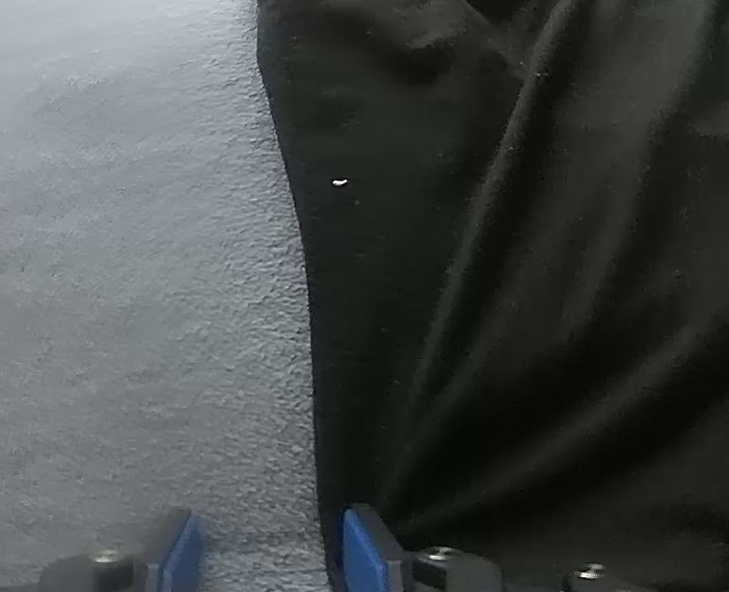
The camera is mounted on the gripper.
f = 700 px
Of the point at x=566, y=132 and the point at x=121, y=32, the more remote from the camera is the point at x=121, y=32.
The point at x=23, y=148 and the point at x=487, y=327 differ in depth, and the closer of them is the point at x=487, y=327.
The camera's distance to the point at x=390, y=383 comes out to 16 cm.
From where the picture was taken, the point at x=404, y=143 is about 18 cm away.
The camera is separated from the point at x=239, y=423 by 16 cm.
